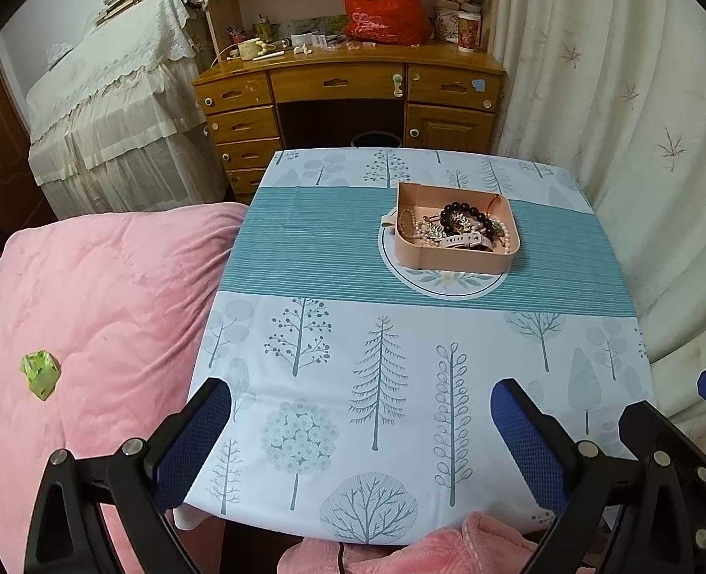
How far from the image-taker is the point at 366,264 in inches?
17.10

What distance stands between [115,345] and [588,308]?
2.946 feet

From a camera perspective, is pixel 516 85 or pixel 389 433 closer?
pixel 389 433

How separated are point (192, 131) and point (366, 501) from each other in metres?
1.469

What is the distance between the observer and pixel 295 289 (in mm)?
420

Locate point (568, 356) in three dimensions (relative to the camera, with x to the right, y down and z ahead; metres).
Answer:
(0.286, 0.090, 0.331)

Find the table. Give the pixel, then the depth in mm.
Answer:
[309,356], 366 mm

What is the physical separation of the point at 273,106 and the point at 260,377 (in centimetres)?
108.3

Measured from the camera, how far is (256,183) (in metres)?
1.381

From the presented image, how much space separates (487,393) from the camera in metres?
0.321

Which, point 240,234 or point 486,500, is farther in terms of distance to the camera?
point 240,234

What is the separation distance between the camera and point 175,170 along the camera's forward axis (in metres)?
1.187

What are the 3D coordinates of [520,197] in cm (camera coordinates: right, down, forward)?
(30.8, -16.6, 49.6)

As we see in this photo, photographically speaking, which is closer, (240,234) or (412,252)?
(412,252)

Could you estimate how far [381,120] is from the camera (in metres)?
1.370

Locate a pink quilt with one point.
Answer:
[82,305]

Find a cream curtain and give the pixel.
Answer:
(636, 154)

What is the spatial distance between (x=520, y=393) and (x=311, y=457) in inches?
10.83

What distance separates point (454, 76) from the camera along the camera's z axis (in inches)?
33.07

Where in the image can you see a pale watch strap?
(463, 241)

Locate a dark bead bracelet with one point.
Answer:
[465,208]

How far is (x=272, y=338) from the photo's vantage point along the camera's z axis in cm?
38.1

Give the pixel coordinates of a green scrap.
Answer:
(39, 374)
